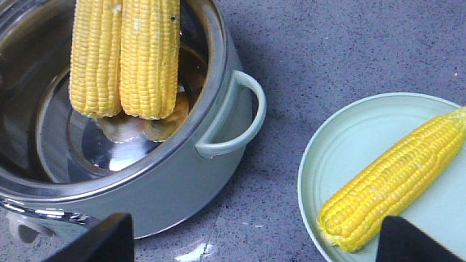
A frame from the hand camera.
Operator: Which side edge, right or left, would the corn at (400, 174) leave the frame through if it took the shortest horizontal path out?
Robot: Right.
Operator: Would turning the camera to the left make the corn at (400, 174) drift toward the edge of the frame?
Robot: Yes.
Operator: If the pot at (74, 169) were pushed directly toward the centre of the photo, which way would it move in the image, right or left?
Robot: Right.
